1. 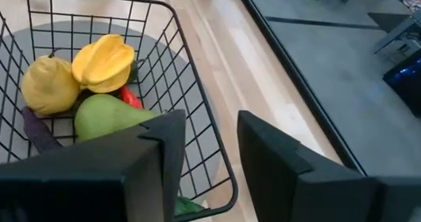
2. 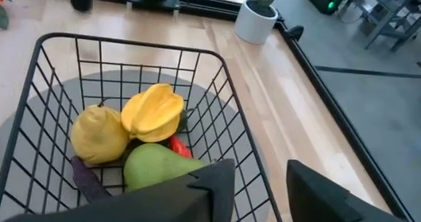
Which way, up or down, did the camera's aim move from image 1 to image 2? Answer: Up
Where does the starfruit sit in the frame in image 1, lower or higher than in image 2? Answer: Higher
